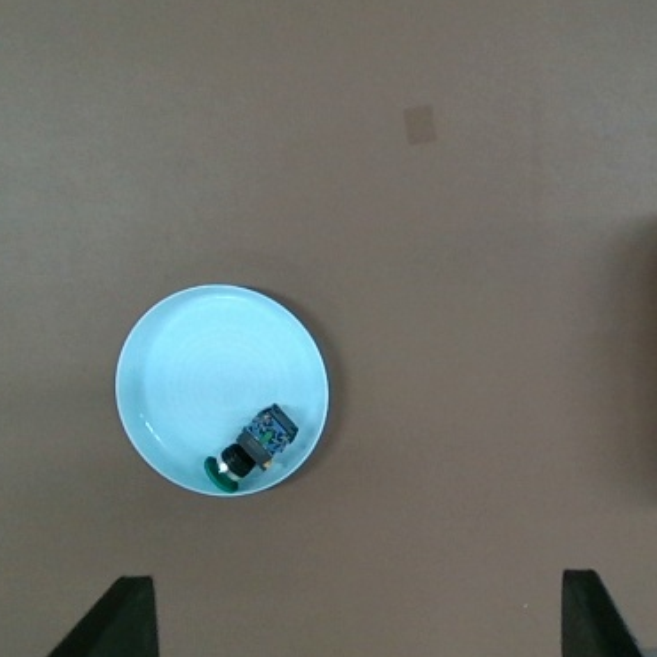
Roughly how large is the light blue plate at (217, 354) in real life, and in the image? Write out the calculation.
Real size: about 18.5 cm
Edges: (145, 314), (297, 466)
Size in the image = sqrt((297 - 145)^2 + (466 - 314)^2) = 215 px
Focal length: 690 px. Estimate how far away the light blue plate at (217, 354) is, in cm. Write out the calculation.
Distance from the camera = focal length * real size / size in the image = 690 * 18.5 / 215 = 59.4 cm
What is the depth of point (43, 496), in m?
0.629
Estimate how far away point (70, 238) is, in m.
0.599
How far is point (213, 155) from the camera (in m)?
0.584
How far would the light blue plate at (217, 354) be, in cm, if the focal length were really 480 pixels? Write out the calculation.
Distance from the camera = focal length * real size / size in the image = 480 * 18.5 / 215 = 41.3 cm
